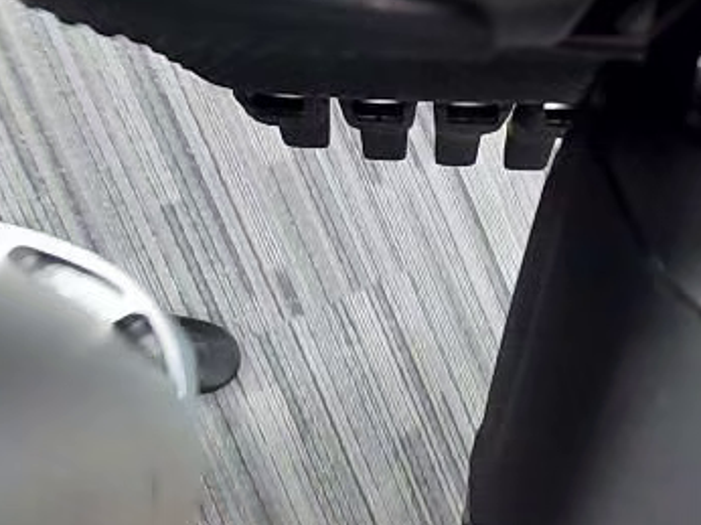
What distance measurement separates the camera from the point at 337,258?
0.61m

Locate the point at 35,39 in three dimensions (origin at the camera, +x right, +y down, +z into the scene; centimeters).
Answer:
(-27.4, -19.7, 56.2)

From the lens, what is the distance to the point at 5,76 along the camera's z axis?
55.7 centimetres

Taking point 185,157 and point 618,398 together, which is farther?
point 185,157

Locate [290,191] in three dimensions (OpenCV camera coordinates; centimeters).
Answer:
(-5.8, -7.0, 60.1)

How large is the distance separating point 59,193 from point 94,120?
0.233 feet

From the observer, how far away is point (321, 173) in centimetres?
60.7

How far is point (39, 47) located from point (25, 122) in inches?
2.69

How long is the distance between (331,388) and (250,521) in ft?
0.45

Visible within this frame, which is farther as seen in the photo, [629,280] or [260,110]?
[260,110]

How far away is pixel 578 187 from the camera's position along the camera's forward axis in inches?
2.12

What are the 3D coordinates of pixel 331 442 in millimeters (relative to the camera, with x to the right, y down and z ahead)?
(-17, 173, 598)

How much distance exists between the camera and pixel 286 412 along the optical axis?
0.59m

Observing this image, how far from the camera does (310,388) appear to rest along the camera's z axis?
1.957 feet

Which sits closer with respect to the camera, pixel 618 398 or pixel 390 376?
pixel 618 398

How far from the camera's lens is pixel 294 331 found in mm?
595

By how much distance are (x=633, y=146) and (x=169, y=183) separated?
56.9cm

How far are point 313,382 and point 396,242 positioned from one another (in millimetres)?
160

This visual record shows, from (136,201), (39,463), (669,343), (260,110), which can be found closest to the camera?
(669,343)

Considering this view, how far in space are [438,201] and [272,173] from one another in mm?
173

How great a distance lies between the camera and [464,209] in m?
0.64

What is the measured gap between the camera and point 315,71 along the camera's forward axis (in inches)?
2.74

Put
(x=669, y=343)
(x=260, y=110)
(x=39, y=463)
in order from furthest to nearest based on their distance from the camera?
(x=39, y=463), (x=260, y=110), (x=669, y=343)
